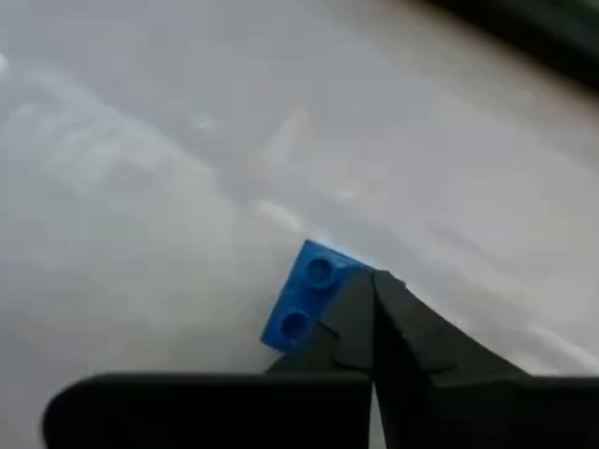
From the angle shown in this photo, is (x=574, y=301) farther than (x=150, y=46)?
No

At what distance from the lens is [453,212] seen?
0.12 meters

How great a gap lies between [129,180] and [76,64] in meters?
0.04

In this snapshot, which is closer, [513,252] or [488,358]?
[488,358]

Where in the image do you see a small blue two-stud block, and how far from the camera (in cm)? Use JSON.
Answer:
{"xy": [307, 289], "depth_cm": 11.2}

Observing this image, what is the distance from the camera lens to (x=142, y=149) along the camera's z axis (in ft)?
0.43

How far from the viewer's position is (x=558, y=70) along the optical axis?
12.8cm

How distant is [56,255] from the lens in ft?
0.41

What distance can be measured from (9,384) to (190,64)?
0.11 meters

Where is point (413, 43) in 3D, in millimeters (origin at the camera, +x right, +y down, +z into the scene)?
(38, -60, 132)

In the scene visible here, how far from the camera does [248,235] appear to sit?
0.406ft

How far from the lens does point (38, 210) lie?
12.8 centimetres

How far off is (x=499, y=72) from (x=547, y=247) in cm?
5.9

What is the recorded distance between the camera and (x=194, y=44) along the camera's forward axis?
0.445 feet

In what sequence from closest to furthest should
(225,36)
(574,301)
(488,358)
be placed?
(488,358), (574,301), (225,36)

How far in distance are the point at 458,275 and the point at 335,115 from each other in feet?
0.20

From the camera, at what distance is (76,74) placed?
5.33 inches

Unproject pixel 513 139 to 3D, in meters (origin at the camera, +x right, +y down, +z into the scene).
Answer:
(0.068, -0.027, 0.125)
